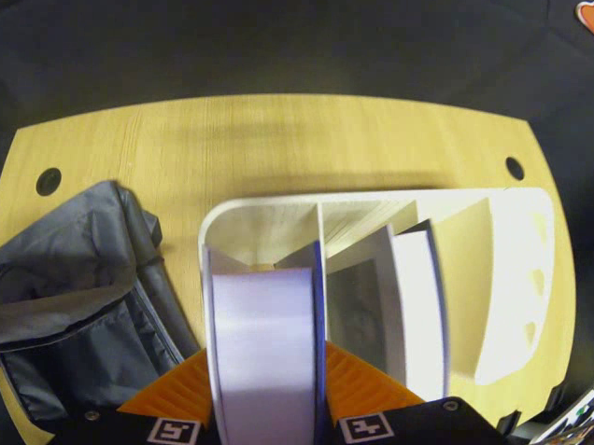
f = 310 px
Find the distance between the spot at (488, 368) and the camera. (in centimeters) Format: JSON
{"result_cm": 23.2}
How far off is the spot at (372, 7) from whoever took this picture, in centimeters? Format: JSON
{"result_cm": 23.4}
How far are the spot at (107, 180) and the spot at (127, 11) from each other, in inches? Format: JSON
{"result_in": 9.9}
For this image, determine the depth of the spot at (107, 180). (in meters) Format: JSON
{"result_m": 0.342}
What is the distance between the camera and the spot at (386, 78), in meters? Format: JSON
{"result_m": 0.401}
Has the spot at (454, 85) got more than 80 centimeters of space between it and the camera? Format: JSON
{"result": false}
